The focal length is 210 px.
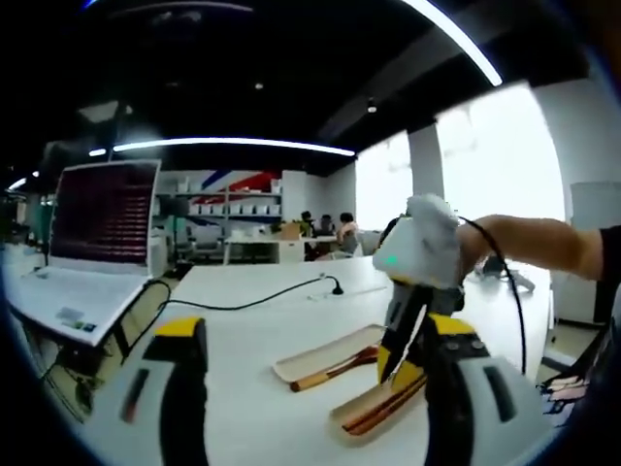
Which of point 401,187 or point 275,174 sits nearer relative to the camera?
point 401,187

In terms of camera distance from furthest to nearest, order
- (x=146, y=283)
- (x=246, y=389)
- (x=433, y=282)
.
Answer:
1. (x=146, y=283)
2. (x=246, y=389)
3. (x=433, y=282)

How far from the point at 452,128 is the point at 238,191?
15.626ft

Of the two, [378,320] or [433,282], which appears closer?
[433,282]

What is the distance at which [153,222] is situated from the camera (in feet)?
10.982

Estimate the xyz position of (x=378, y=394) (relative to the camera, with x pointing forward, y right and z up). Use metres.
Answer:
(0.190, 0.081, -0.213)

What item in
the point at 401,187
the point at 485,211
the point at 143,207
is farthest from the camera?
the point at 401,187

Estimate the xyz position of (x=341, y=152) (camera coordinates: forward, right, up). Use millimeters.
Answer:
(4031, 518, 1634)

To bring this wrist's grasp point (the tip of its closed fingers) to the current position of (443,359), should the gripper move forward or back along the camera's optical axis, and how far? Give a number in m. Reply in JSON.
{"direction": "back", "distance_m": 0.064}

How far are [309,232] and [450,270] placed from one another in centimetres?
325.0

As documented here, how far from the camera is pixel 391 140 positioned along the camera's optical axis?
11.063ft

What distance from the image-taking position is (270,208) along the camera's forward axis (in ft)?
16.636

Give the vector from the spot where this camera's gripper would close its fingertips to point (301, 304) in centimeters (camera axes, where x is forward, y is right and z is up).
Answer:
(42.3, -4.0, -15.8)

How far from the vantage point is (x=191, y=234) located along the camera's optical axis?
4.217m

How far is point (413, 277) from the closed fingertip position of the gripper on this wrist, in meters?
0.082

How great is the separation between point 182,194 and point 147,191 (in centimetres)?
490.9

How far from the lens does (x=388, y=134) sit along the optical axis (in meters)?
3.325

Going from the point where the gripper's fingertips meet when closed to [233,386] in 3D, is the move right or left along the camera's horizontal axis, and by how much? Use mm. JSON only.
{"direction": "left", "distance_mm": 112}

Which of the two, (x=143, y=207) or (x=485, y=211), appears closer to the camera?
(x=143, y=207)

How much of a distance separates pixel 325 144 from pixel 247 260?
2.877m

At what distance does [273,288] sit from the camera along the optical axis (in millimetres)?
684

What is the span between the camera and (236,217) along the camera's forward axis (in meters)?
4.749

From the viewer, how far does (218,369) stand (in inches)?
9.11

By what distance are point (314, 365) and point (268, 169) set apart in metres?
5.468

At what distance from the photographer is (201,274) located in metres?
0.809

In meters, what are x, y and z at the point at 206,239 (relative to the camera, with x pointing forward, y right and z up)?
(3.545, -2.153, -0.169)

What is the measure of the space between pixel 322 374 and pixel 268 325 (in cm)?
20.0
